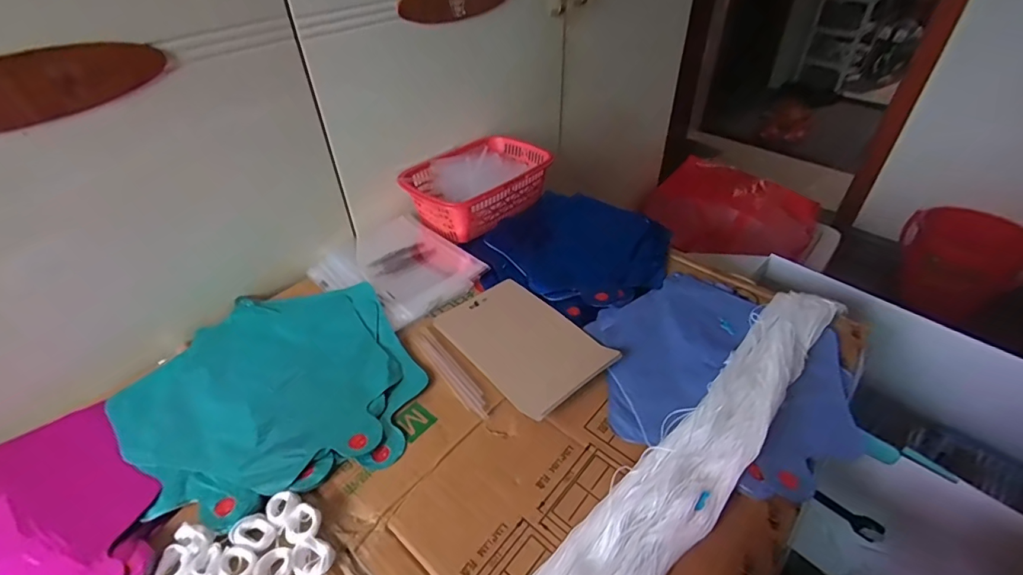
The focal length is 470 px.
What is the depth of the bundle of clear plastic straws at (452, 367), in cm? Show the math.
Endpoints: (417, 332), (488, 416)
Physical size ≈ 11.2 cm
Apparent size = √((488 - 417)² + (416 - 332)²) = 110 px
Distance from the camera = focal length · physical size / apparent size = 470 · 11.2 / 110 = 47.9 cm
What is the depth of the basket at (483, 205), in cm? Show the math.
Endpoints: (419, 219), (551, 153)
Physical size ≈ 22.3 cm
Apparent size = √((551 - 419)² + (219 - 153)²) = 148 px
Distance from the camera = focal length · physical size / apparent size = 470 · 22.3 / 148 = 70.8 cm
